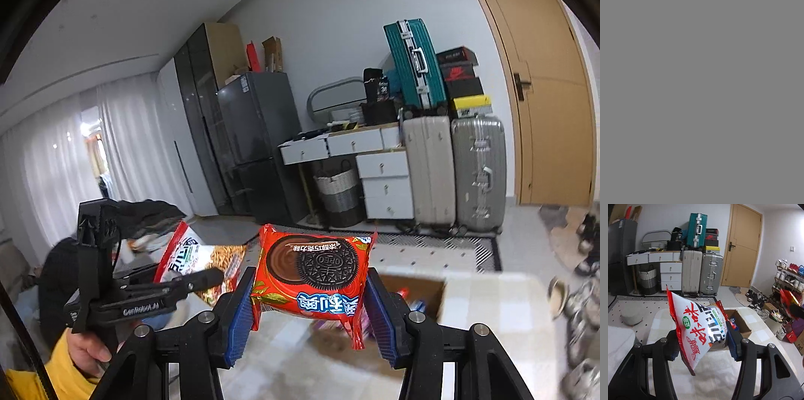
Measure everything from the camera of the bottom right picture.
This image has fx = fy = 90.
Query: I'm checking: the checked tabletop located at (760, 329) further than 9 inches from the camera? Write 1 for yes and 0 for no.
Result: 1
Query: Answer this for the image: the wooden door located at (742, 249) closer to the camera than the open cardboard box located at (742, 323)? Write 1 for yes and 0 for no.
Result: 0
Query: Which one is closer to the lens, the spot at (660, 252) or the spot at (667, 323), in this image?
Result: the spot at (667, 323)
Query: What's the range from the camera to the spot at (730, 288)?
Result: approx. 90.8 inches
